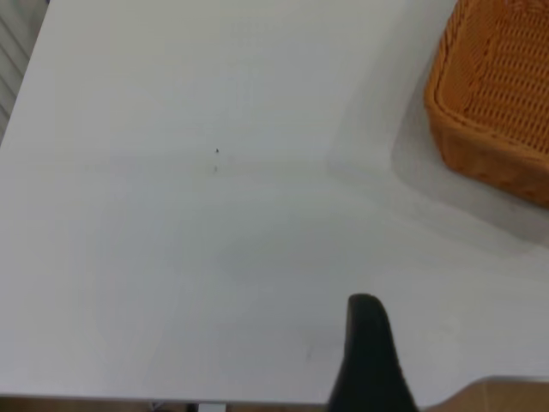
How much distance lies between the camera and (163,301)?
439 mm

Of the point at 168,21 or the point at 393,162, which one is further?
the point at 168,21

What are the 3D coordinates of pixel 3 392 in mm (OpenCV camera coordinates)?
(-213, 139, 409)

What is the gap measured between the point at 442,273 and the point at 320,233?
10.8 cm

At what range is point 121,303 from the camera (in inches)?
17.29

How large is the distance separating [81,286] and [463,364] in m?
0.32

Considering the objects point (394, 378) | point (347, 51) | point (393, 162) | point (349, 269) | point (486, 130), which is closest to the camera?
point (394, 378)

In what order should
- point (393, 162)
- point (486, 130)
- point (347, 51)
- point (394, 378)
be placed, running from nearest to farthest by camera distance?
point (394, 378), point (486, 130), point (393, 162), point (347, 51)

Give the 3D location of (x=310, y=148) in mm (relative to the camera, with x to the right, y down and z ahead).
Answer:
(30, -61, 506)

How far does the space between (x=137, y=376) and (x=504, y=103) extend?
0.42m

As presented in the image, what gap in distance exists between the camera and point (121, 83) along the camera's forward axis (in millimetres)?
546

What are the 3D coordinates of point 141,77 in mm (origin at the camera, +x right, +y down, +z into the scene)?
(-144, -140, 549)

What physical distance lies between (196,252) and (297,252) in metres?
0.09

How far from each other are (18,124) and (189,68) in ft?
0.58

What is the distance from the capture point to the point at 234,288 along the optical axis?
443 millimetres

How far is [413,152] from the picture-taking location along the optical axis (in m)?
0.50

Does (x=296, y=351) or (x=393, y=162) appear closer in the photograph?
(x=296, y=351)

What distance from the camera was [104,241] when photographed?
0.47 meters

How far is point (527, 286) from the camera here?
0.44 metres

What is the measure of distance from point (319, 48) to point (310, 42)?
0.041ft

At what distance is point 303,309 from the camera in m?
0.43

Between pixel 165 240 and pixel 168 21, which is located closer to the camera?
pixel 165 240

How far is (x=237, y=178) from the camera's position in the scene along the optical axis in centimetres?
49.2
